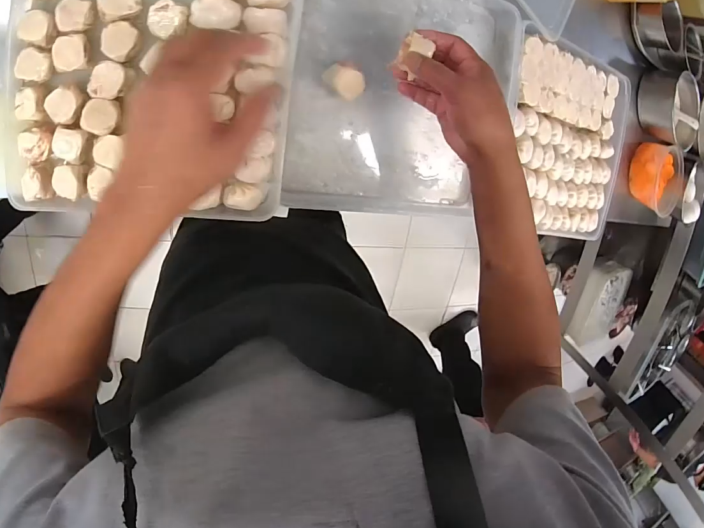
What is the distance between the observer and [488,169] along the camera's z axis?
0.354 meters

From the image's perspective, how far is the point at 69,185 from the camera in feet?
1.016

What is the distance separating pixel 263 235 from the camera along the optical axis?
2.298 feet

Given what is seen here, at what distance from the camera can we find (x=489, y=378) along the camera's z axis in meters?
0.396

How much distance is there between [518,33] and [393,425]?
0.479m

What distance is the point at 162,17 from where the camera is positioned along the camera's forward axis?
275mm

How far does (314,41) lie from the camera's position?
0.372 meters

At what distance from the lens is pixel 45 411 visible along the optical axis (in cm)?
22.2

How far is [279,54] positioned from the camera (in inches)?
12.91

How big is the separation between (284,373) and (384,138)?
0.323 m

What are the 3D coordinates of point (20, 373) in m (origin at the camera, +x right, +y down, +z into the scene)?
(-0.264, 0.103, 0.229)

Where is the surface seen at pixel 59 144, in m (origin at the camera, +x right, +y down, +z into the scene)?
(-0.277, -0.111, 0.286)

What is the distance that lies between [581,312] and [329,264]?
0.973m

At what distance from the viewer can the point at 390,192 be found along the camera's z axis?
502 millimetres

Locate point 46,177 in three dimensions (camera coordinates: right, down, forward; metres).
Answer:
(-0.310, -0.084, 0.306)

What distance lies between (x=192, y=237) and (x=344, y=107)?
404 mm
